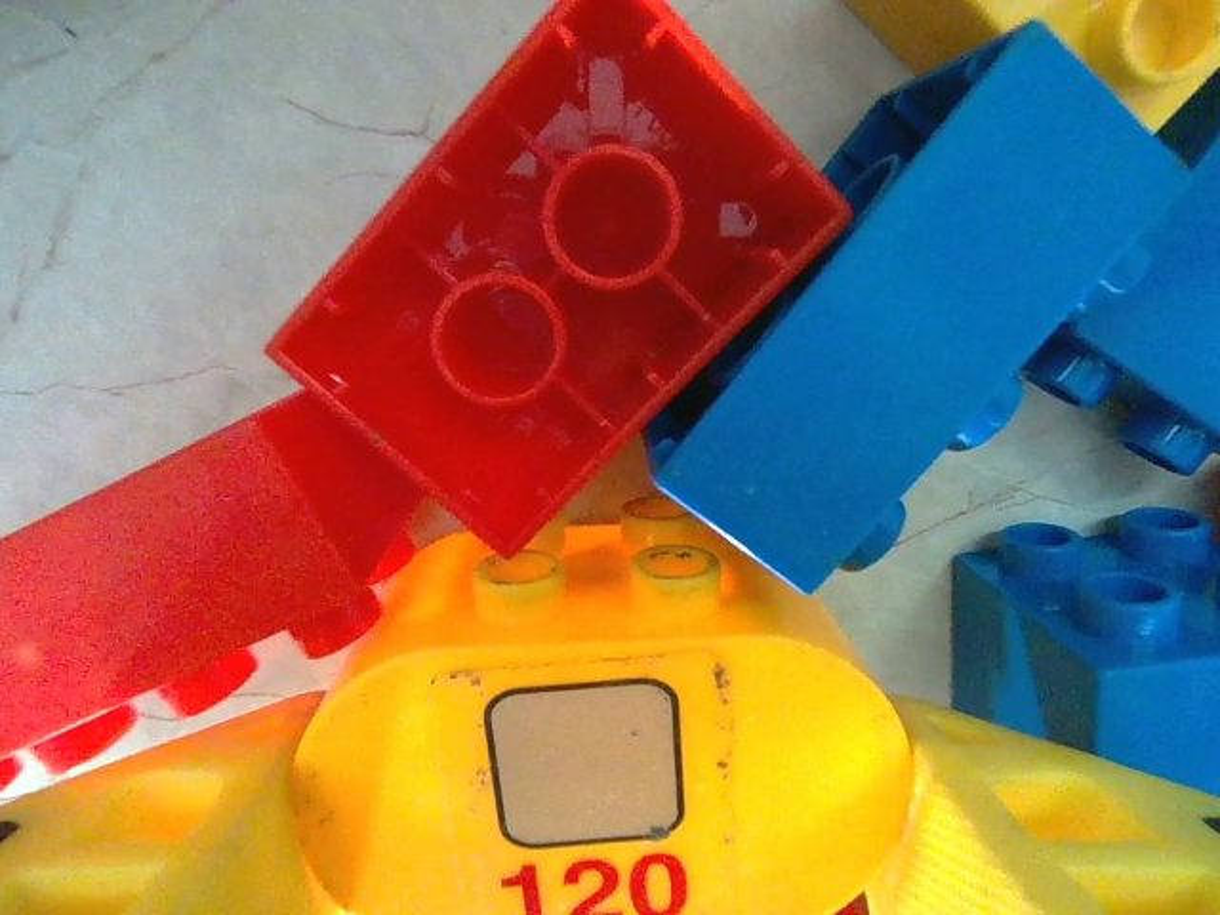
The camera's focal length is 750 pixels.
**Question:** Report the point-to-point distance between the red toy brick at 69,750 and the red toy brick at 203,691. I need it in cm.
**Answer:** That's roughly 1.8 cm.

